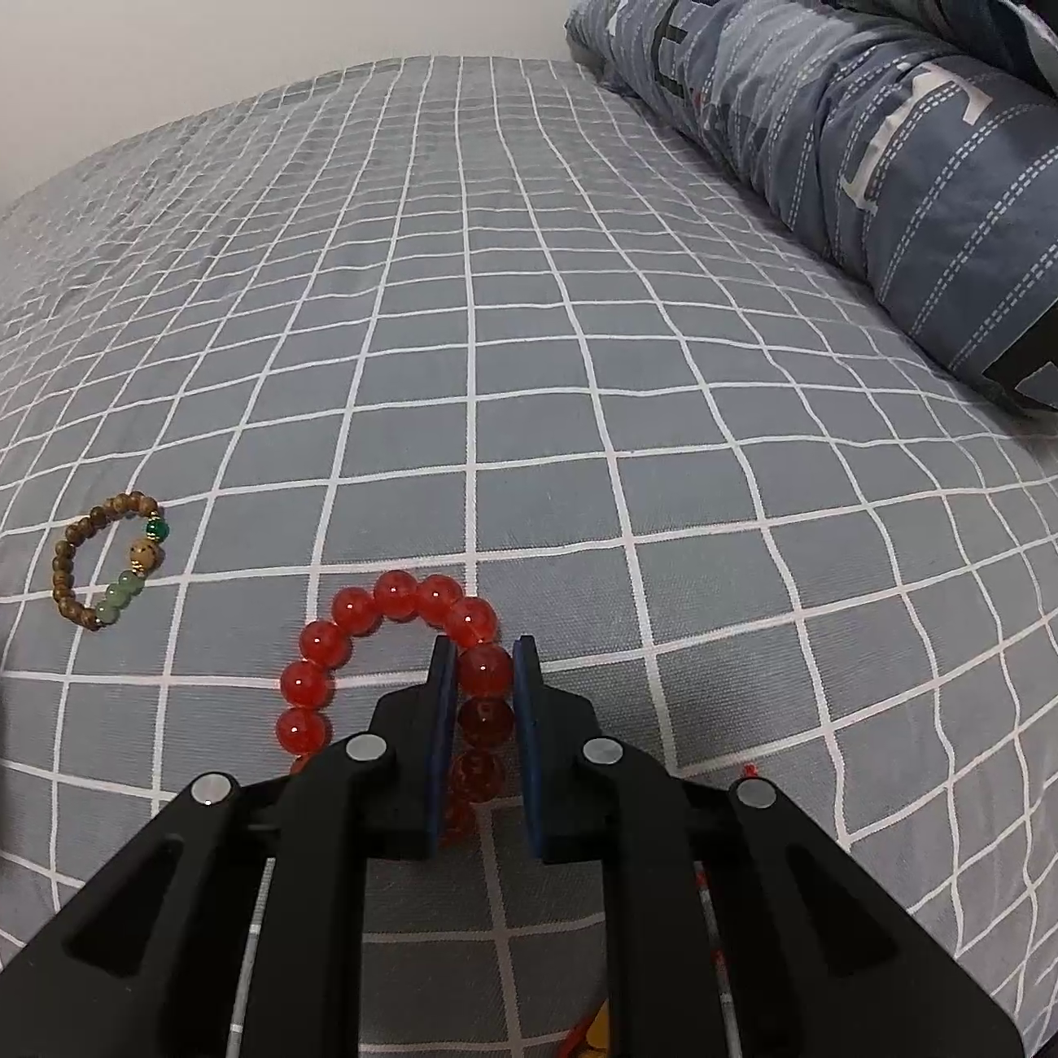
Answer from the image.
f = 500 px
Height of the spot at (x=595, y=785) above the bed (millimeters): 47
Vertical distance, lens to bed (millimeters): 131
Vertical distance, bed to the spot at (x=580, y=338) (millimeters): 0
